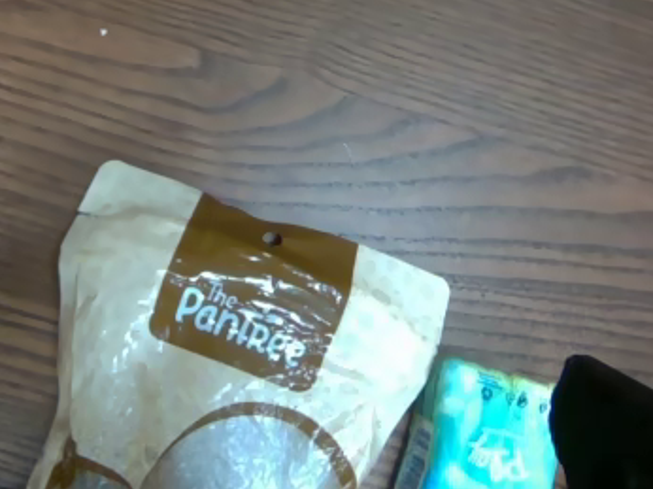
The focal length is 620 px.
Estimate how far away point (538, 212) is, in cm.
27.6
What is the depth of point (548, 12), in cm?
29.3
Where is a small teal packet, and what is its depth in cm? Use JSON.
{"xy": [482, 459], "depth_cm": 22.9}
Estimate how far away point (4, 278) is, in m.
0.249
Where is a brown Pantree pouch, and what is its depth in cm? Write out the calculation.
Location: (250, 331)
Edge pixels: (60, 331), (422, 386)
Size in the image = sqrt((422 - 60)^2 + (386 - 331)^2) = 366 px
True size: about 14.1 cm
Distance from the camera = focal length * true size / size in the image = 620 * 14.1 / 366 = 23.9 cm
